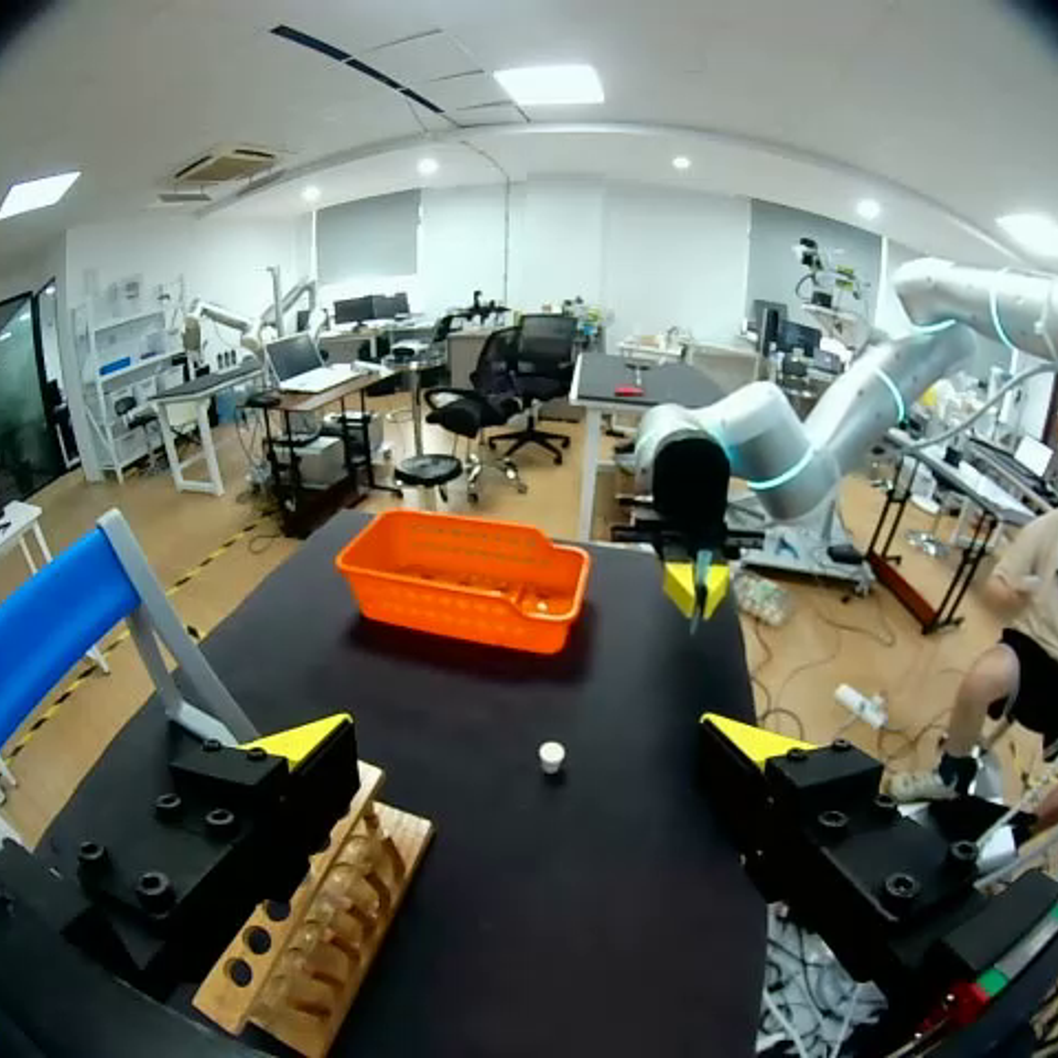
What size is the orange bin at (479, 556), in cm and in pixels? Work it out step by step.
Actual size: about 32.2 cm
Opposite edges: (339, 553), (582, 599)
Size in pixels = sqrt((582 - 339)^2 + (599 - 553)^2) = 247 px
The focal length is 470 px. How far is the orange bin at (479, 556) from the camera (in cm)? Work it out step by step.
Depth = focal length * actual size / size in pixels = 470 * 32.2 / 247 = 61.3 cm
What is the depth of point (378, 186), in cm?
381.2
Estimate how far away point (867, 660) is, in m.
1.518
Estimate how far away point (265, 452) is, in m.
2.761
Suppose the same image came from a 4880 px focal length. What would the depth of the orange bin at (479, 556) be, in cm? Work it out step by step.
Depth = focal length * actual size / size in pixels = 4880 * 32.2 / 247 = 636.2 cm
